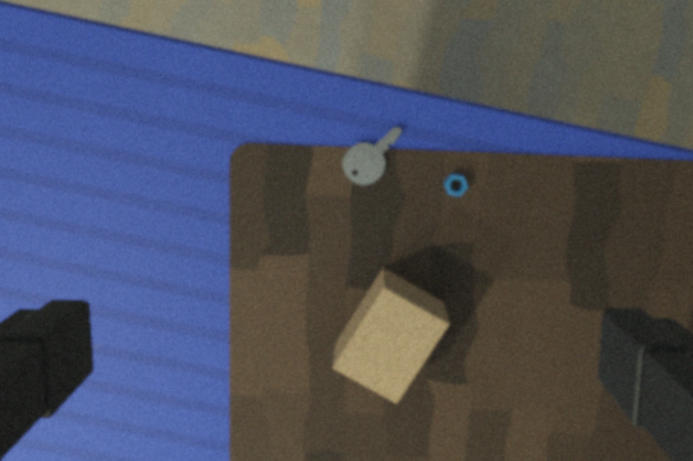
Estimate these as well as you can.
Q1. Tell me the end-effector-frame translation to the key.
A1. 0.7 centimetres right, 0.3 centimetres up and 27.5 centimetres forward.

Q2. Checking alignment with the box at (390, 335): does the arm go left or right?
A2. Right.

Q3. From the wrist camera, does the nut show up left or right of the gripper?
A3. Right.

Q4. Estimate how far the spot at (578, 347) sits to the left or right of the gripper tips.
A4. 14.7 centimetres right.

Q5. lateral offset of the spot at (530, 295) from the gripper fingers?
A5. 11.4 centimetres right.

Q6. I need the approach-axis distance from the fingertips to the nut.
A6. About 27.2 centimetres.

